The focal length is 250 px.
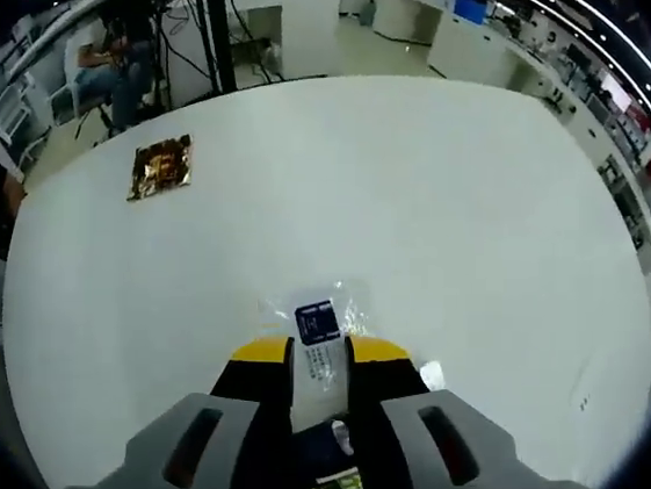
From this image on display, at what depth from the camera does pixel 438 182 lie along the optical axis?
7.63 inches

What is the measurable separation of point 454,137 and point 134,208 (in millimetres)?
324

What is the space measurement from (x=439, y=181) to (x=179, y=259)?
214mm

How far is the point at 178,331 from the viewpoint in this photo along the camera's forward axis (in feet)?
0.408

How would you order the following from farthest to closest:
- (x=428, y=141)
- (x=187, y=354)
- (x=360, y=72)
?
(x=360, y=72)
(x=428, y=141)
(x=187, y=354)

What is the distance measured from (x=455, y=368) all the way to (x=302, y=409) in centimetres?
9.9

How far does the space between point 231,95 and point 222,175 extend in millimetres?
127

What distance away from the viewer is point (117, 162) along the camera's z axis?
6.87 inches

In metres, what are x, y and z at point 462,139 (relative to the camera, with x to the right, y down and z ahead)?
(0.157, -0.116, 0.229)

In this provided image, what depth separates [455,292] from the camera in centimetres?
15.3

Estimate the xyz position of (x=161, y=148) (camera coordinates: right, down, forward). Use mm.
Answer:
(-157, -90, 184)

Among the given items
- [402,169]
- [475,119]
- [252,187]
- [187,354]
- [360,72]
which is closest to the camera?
[187,354]

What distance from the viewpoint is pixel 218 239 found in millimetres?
153

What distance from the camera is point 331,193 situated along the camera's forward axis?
17.7 cm

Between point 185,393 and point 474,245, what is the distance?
0.227 m

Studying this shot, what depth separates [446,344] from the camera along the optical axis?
13.6cm

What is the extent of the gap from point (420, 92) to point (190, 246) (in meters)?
0.324

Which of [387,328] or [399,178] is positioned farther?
[399,178]

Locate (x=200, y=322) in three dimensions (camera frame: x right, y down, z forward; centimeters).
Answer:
(-7.5, 4.8, 12.9)

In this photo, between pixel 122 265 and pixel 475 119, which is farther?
pixel 475 119

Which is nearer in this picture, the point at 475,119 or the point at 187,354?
the point at 187,354

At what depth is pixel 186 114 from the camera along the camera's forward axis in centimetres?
20.8

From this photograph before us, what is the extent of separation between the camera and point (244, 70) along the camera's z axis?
148.4 cm
